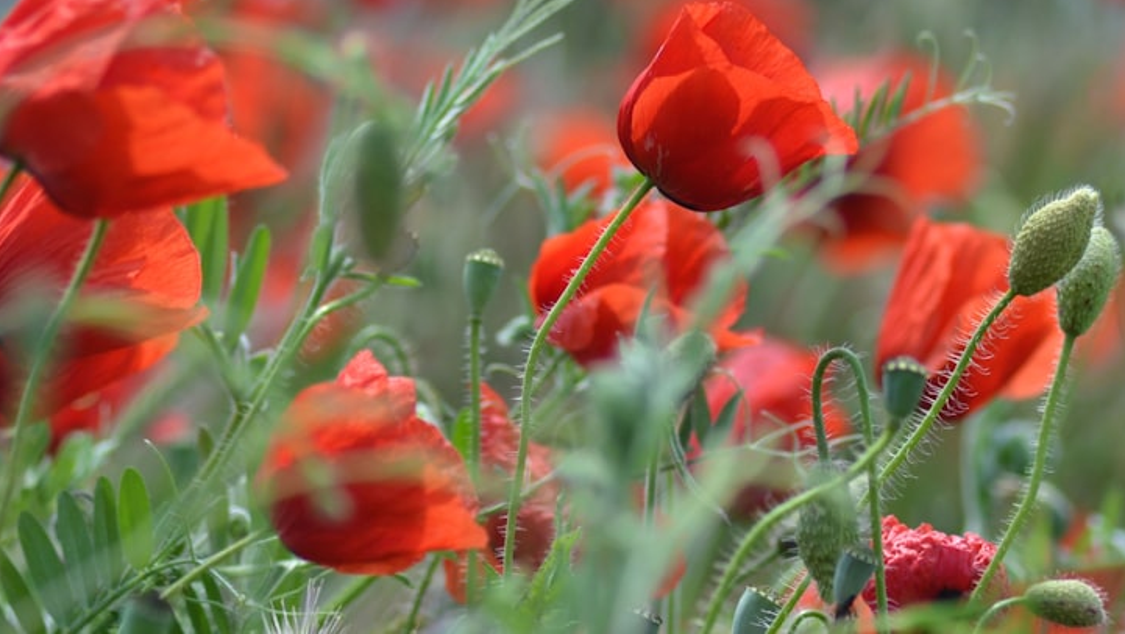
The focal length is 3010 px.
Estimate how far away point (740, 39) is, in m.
0.518
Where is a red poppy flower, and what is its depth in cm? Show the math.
Pixel: (108, 92)
Endpoints: (8, 17), (239, 189)
Apparent size = sqrt((239 - 8)**2 + (189 - 17)**2) = 288 px
Actual size ~ 4.4 cm
Depth = focal length * actual size / apparent size = 3010 * 4.4 / 288 = 46.0 cm
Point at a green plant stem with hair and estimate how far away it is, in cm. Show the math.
Pixel: (540, 350)
Endpoints: (506, 575), (643, 178)
Apparent size = sqrt((643 - 506)**2 + (575 - 178)**2) = 420 px
Actual size ~ 6.6 cm
Depth = focal length * actual size / apparent size = 3010 * 6.6 / 420 = 47.3 cm
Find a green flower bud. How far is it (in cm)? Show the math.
Pixel: (826, 530)
Endpoints: (821, 595), (830, 469)
Apparent size = sqrt((830 - 821)**2 + (595 - 469)**2) = 126 px
Actual size ~ 1.9 cm
Depth = focal length * actual size / apparent size = 3010 * 1.9 / 126 = 45.4 cm
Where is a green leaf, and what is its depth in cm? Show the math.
Pixel: (247, 284)
Endpoints: (228, 347), (264, 225)
Apparent size = sqrt((264 - 228)**2 + (347 - 225)**2) = 127 px
Actual size ~ 2.3 cm
Depth = focal length * actual size / apparent size = 3010 * 2.3 / 127 = 54.5 cm
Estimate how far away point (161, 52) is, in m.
0.460
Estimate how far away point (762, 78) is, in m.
0.504
